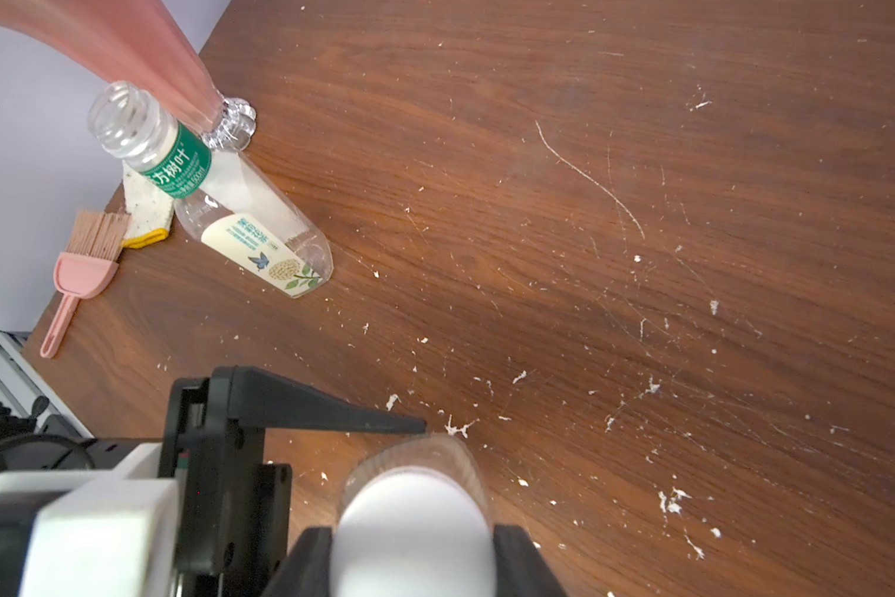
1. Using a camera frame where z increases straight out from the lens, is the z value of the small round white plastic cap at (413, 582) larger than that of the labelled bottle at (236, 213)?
No
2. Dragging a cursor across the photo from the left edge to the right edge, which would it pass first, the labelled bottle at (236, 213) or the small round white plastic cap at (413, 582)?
The labelled bottle
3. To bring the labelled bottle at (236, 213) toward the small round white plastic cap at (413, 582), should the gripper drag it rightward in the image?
Yes
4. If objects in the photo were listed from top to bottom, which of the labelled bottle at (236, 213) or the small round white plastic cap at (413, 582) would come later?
The small round white plastic cap
